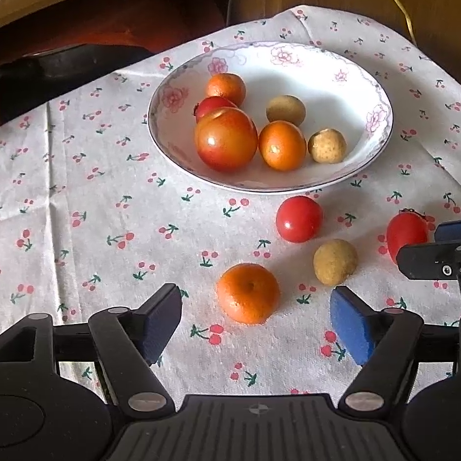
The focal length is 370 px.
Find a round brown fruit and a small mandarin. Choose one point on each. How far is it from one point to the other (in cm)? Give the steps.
Round brown fruit: pixel (335, 262), depth ~ 19.2 cm
Small mandarin: pixel (248, 292), depth ~ 17.9 cm
Difference in the image plane ~ 4.8 cm
Depth difference = 19.2 - 17.9 = 1.3 cm
Distance = sqrt(difference in the image plane**2 + depth difference**2) = sqrt(4.8**2 + 1.3**2) = 5.0 cm
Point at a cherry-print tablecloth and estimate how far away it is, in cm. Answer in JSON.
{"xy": [61, 220], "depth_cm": 23.5}
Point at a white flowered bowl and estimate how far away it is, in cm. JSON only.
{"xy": [377, 112], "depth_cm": 25.9}
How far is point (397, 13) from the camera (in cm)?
41.6
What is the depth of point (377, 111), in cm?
26.0
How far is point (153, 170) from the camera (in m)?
0.264
